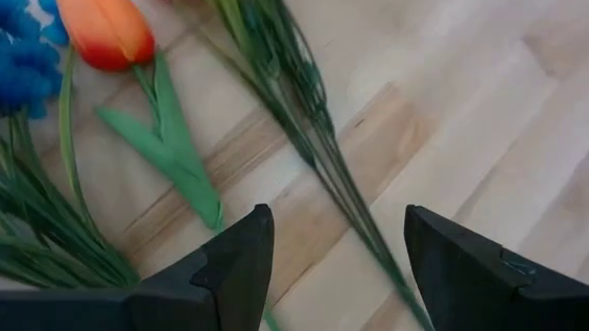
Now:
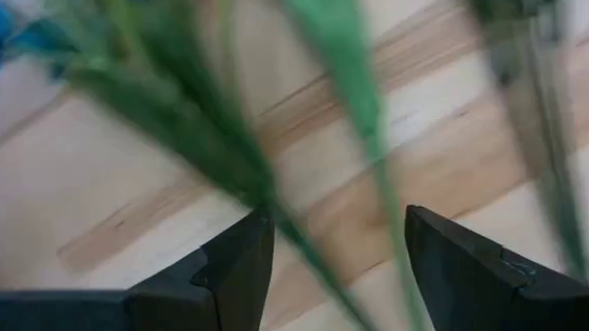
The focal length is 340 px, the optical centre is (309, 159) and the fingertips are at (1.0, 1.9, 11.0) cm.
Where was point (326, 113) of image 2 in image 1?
[181, 216]
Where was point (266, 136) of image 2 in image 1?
[131, 249]
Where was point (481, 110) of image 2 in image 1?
[302, 184]
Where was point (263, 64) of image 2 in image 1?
[117, 191]
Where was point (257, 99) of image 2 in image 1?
[118, 220]
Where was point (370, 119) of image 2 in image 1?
[211, 217]
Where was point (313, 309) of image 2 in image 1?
out of view
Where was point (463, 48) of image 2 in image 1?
[276, 144]
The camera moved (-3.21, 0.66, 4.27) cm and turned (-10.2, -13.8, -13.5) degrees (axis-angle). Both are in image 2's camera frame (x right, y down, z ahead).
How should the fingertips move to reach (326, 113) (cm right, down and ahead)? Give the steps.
Same point in image 1: (181, 216)
Lens distortion: small
Corrected for the turn = (181, 216) rotated by (10.2, 13.8, 13.5) degrees = (266, 134)
Shift in x = 266 - 326 = -60 px
Pixels from centre = 266 - 309 = -43 px
Depth = (focal length * move right - pixels from centre * move ahead) / shift = (340 * (-3.21) - (-43) * 4.27) / (-60) = (-1091.4 - (-183.61)) / (-60) = -907.79 / (-60) = 15.1 cm
Right of the camera = (x - centre x) * depth / focal length = (326 - 309) * 15.1 / 340 = 0.8 cm
Down from the camera = (y - centre y) * depth / focal length = (113 - 159) * 15.1 / 340 = -2.0 cm
Offset = (right, down, depth) - fingertips = (0.8, -2.0, 15.1) - (1.0, 1.9, 11.0) = (-0.2, -3.9, 4.1) cm
If I closed now, would that point be between the fingertips? no
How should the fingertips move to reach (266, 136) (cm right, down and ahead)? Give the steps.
Same point in image 1: (131, 249)
Lens distortion: small
Corrected for the turn = (131, 249) rotated by (10.2, 13.8, 13.5) degrees = (220, 152)
Shift in x = 220 - 266 = -46 px
Pixels from centre = 220 - 309 = -89 px
Depth = (focal length * move right - pixels from centre * move ahead) / shift = (340 * (-3.21) - (-89) * 4.27) / (-46) = (-1091.4 - (-380.03)) / (-46) = -711.37 / (-46) = 15.5 cm
Right of the camera = (x - centre x) * depth / focal length = (266 - 309) * 15.5 / 340 = -2.0 cm
Down from the camera = (y - centre y) * depth / focal length = (136 - 159) * 15.5 / 340 = -1.0 cm
Offset = (right, down, depth) - fingertips = (-2.0, -1.0, 15.5) - (1.0, 1.9, 11.0) = (-3.0, -2.9, 4.5) cm
If I closed now, would that point be between the fingertips? no
